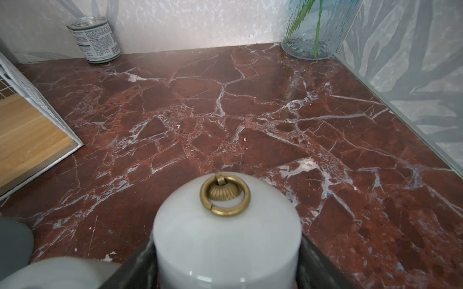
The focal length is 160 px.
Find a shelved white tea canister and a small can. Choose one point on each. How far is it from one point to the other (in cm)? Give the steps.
Shelved white tea canister: at (227, 234), depth ~ 6.5 cm
Small can: at (90, 31), depth ~ 31.8 cm
Difference in the image plane ~ 36.0 cm
Depth difference = 31.8 - 6.5 = 25.3 cm
Straight-line distance = sqrt(difference in the image plane**2 + depth difference**2) = sqrt(36.0**2 + 25.3**2) = 44.0 cm
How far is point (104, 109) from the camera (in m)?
0.273
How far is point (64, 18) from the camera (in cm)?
35.0
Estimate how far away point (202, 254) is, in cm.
6.1
